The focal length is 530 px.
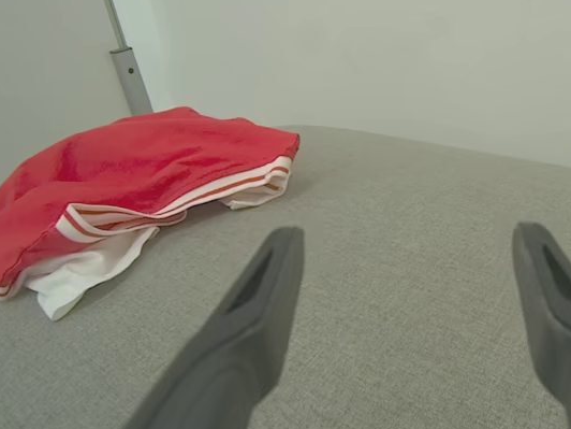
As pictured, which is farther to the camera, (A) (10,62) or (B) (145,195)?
(A) (10,62)

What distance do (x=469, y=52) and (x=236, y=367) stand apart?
26.12 inches

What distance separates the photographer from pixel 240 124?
446 mm

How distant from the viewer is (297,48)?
0.889 meters

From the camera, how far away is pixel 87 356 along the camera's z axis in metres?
0.328

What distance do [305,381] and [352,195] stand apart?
7.35 inches

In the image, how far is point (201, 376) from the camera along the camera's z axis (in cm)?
7.7

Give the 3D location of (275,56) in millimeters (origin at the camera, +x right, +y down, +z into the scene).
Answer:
(-15, -272, 938)

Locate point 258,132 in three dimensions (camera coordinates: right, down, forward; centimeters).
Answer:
(-2.0, -6.5, 43.4)

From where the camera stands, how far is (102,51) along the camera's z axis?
119.8 cm

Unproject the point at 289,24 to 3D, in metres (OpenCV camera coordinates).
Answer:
(0.008, -0.309, 0.879)

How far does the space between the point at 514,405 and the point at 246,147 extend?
0.966 ft

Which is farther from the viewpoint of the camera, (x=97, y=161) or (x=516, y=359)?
(x=97, y=161)

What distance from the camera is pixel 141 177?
44.9 cm

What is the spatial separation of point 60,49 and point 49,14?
65 mm

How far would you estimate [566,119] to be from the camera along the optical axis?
22.95 inches

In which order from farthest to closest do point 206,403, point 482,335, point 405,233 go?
point 405,233
point 482,335
point 206,403

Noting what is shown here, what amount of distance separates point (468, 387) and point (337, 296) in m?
0.100

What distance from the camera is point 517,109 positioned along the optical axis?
0.629 m

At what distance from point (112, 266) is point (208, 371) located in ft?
1.099

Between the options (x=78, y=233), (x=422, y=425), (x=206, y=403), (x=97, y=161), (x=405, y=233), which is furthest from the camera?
(x=97, y=161)

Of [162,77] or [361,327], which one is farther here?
[162,77]

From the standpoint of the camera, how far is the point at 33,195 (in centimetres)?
43.9
